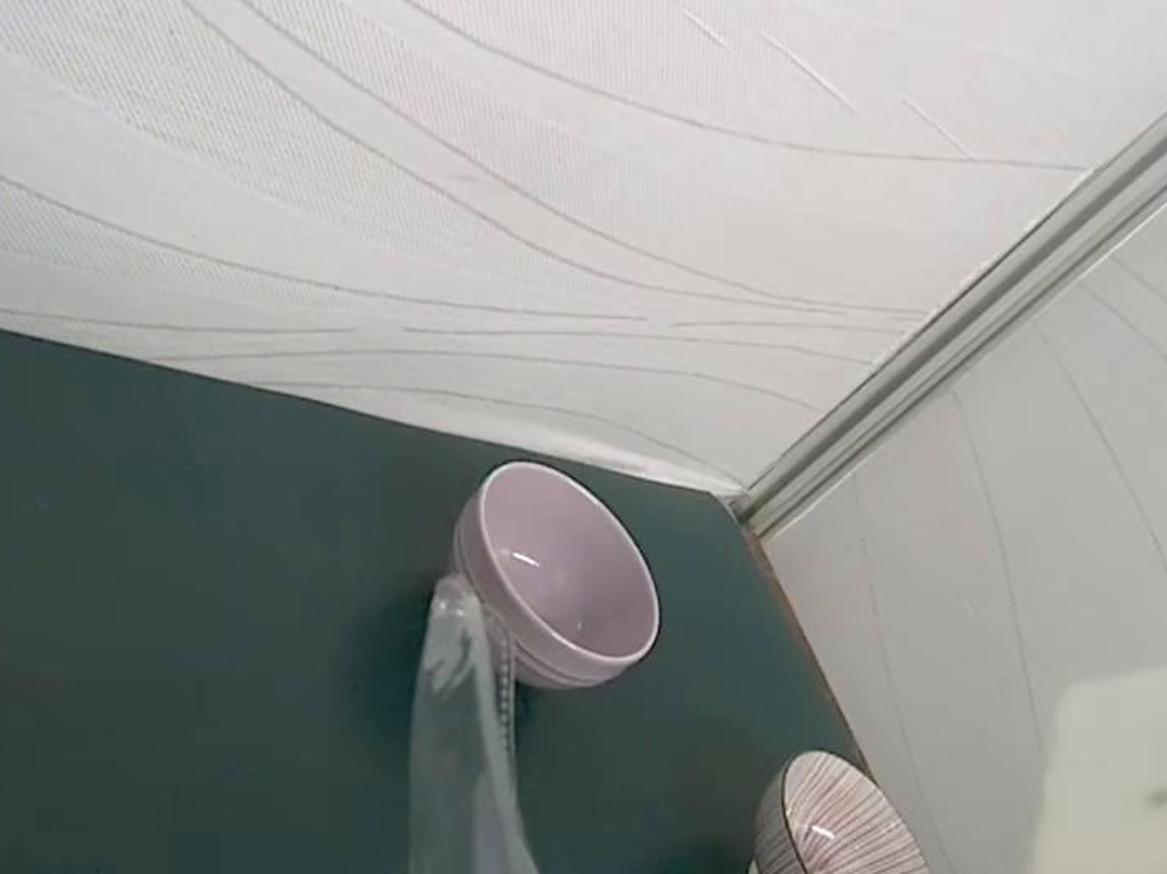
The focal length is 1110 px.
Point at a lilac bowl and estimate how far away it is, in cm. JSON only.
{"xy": [557, 572], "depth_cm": 59.3}
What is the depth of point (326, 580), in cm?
54.2
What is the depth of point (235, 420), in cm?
56.6
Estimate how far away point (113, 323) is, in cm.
53.7
